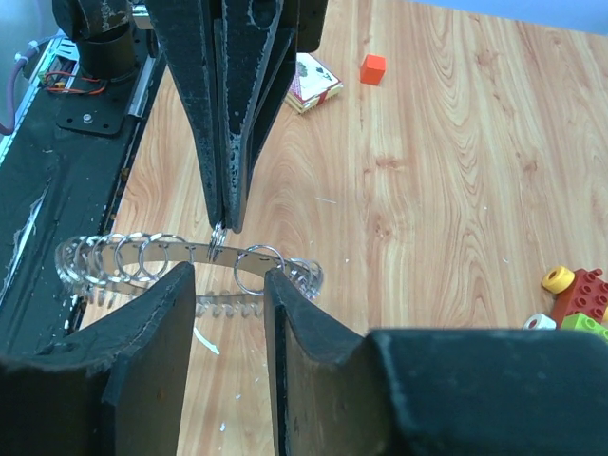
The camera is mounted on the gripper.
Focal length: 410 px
In gripper-forward terms, how far away is the red block at (582, 298) from the tips? Tell me briefly.
=> I'd say 11 cm.
On which side, left or right, of the fingers is the red block at (582, 298)? Tell me briefly.
=> Easy: right.
